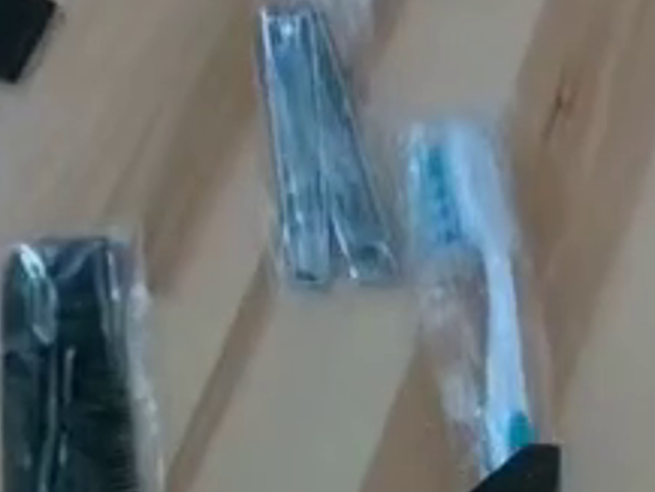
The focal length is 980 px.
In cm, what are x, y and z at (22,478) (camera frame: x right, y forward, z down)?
(-6.7, 24.3, 5.3)

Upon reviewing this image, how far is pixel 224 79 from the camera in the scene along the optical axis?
272mm

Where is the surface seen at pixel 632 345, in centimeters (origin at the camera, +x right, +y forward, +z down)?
(7.1, 22.0, 2.3)

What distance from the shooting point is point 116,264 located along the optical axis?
0.849ft

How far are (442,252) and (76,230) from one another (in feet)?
0.301

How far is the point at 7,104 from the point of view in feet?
0.931

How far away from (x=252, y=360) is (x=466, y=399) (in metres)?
0.052

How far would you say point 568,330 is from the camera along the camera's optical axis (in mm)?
225

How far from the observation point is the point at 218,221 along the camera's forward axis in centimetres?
25.7

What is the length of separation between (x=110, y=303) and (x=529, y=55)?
4.74 inches

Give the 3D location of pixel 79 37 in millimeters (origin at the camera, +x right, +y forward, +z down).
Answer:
(-62, 287, -54)

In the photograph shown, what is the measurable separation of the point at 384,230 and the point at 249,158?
41 mm

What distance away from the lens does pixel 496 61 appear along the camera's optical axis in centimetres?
25.6

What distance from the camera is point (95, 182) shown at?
26.9 cm

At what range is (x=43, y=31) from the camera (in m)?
0.290

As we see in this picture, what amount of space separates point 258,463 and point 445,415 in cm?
4.4

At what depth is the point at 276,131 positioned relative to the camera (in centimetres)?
26.1
